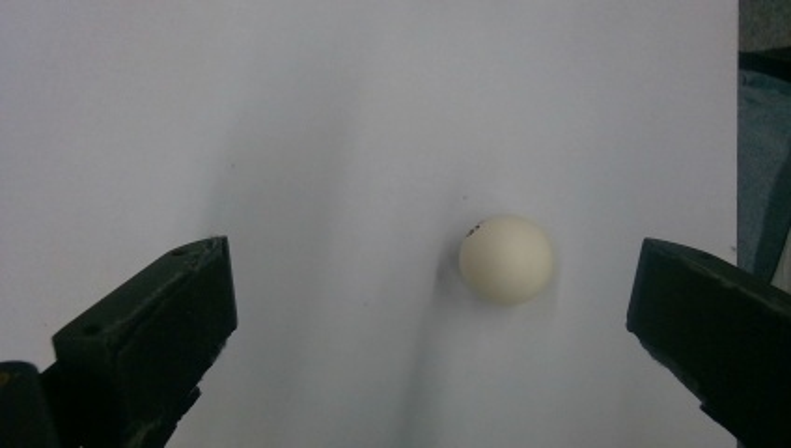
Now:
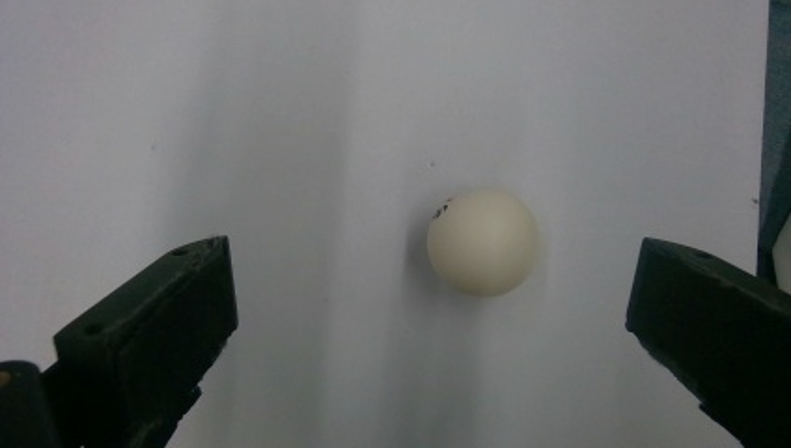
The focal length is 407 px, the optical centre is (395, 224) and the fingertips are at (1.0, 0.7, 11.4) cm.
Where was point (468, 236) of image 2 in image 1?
[493, 252]
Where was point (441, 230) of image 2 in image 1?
[471, 245]
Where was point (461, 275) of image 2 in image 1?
[488, 280]
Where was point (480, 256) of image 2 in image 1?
[505, 266]
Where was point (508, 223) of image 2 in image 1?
[528, 243]
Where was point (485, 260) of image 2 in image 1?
[506, 272]
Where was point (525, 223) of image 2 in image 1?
[542, 245]
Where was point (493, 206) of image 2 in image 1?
[516, 229]
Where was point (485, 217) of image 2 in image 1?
[509, 237]
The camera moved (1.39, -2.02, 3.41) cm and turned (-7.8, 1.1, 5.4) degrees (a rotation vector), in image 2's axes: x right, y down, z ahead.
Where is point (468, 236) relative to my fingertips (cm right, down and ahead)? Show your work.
Same point in image 1: (493, 252)
Lens distortion: small
Corrected for the turn = (493, 252) rotated by (7.8, -1.1, -5.4) degrees = (484, 188)
Disparity in y = 188 - 236 = -48 px
Pixels from centre = 188 - 224 = -36 px
Depth = (focal length × move down - pixels from centre × move ahead) / disparity = (407 × (-2.02) - (-36) × 3.41) / (-48) = (-822.14 - (-122.76)) / (-48) = -699.38 / (-48) = 14.6 cm
Right of the camera = (x - centre x) × depth / focal length = (468 - 395) × 14.6 / 407 = 2.6 cm
Down from the camera = (y - centre y) × depth / focal length = (236 - 224) × 14.6 / 407 = 0.4 cm
Offset = (right, down, depth) - fingertips = (2.6, 0.4, 14.6) - (1.0, 0.7, 11.4) = (1.6, -0.3, 3.2) cm
Between the fingers? no
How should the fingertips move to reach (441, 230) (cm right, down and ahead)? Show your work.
Same point in image 1: (471, 245)
Lens distortion: small
Corrected for the turn = (471, 245) rotated by (7.8, -1.1, -5.4) degrees = (462, 183)
Disparity in y = 183 - 230 = -47 px
Pixels from centre = 183 - 224 = -41 px
Depth = (focal length × move down - pixels from centre × move ahead) / disparity = (407 × (-2.02) - (-41) × 3.41) / (-47) = (-822.14 - (-139.81)) / (-47) = -682.33 / (-47) = 14.5 cm
Right of the camera = (x - centre x) × depth / focal length = (441 - 395) × 14.5 / 407 = 1.6 cm
Down from the camera = (y - centre y) × depth / focal length = (230 - 224) × 14.5 / 407 = 0.2 cm
Offset = (right, down, depth) - fingertips = (1.6, 0.2, 14.5) - (1.0, 0.7, 11.4) = (0.6, -0.5, 3.1) cm
Between the fingers? no
